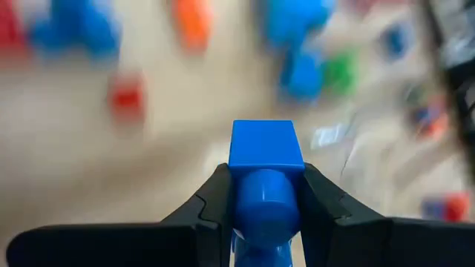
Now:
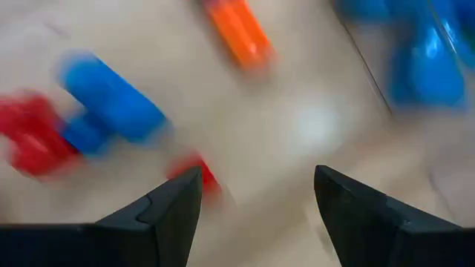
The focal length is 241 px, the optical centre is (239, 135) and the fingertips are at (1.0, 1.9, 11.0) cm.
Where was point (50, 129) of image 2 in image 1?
[15, 17]
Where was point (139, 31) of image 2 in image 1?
out of view
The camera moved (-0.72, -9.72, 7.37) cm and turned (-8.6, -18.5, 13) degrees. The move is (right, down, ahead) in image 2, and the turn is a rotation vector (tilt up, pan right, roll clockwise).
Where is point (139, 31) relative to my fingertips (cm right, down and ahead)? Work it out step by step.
Match in image 1: out of view, so can't triangulate
Depth ≈ 21.1 cm
Right of the camera = (x - centre x) * depth / focal length = (139 - 239) * 21.1 / 241 = -8.8 cm
Down from the camera = (y - centre y) * depth / focal length = (31 - 135) * 21.1 / 241 = -9.1 cm
Offset = (right, down, depth) - fingertips = (-8.8, -9.1, 21.1) - (1.0, 1.9, 11.0) = (-9.8, -11.0, 10.1) cm
Would the fingertips close on that exact spot? no
